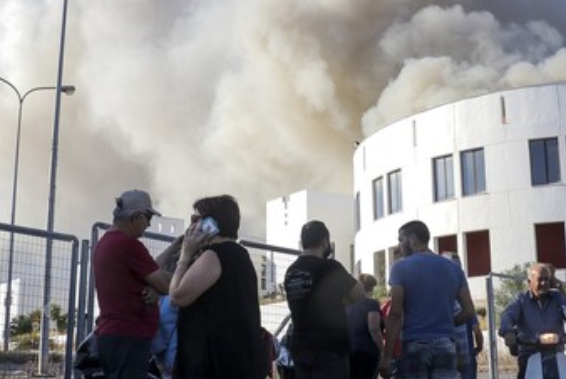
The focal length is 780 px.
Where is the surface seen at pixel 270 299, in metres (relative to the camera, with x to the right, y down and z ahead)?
(-0.13, 1.20, 8.49)

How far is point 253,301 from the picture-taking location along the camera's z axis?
3703 millimetres

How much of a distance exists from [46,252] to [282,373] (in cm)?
269

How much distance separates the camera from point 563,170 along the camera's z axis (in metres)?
32.5

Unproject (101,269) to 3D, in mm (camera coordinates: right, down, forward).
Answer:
(-1086, 477, 4687)

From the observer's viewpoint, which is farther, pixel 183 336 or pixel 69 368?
pixel 69 368

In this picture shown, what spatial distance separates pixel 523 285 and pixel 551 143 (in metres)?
12.8

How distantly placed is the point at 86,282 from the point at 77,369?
120 centimetres

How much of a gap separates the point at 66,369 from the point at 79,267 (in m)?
1.04

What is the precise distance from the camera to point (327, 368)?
515cm

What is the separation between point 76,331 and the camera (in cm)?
791

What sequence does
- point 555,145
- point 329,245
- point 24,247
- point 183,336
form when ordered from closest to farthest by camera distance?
point 183,336, point 329,245, point 24,247, point 555,145

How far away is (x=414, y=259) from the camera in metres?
5.43

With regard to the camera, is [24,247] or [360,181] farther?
[360,181]

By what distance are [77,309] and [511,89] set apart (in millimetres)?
29185

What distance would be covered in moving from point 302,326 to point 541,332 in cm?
217

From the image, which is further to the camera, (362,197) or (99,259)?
(362,197)

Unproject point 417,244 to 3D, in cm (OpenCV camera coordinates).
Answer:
(98, 40, 562)

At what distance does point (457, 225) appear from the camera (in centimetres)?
3475

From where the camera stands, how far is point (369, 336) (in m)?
7.40

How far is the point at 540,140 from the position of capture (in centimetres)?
3310

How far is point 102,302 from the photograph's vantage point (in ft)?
15.1

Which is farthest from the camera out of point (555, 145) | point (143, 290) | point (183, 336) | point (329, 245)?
point (555, 145)
